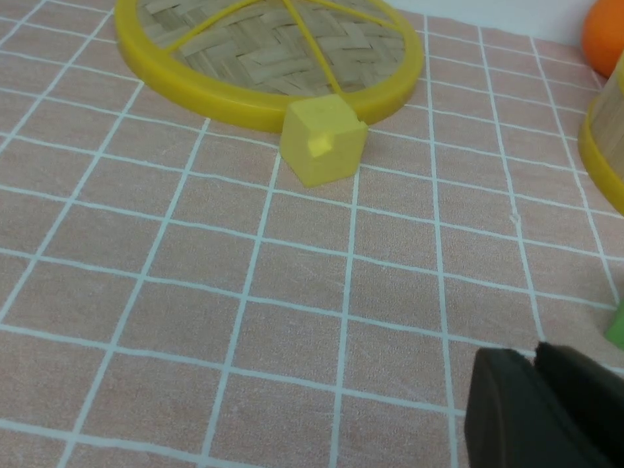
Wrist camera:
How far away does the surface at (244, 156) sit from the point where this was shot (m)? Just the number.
0.368

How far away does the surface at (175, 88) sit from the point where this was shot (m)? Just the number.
0.379

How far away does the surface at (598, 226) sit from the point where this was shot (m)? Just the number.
0.386

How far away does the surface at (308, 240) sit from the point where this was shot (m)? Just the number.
0.325

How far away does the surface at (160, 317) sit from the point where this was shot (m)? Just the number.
0.270

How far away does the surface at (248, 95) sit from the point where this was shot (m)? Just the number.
0.373

